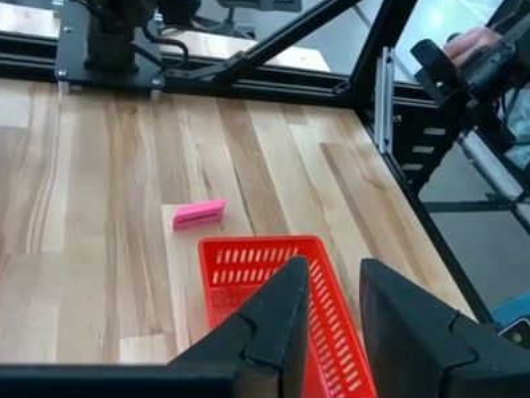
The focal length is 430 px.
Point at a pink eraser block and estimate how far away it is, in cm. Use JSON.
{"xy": [202, 213], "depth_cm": 43.8}
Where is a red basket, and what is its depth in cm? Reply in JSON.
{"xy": [239, 259], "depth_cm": 38.7}
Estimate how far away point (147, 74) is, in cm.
56.0
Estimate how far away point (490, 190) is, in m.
2.353
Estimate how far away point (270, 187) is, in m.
0.518
